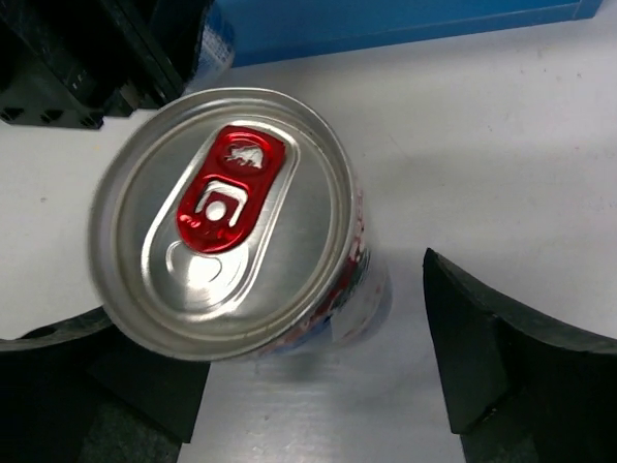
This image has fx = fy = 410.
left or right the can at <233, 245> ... left
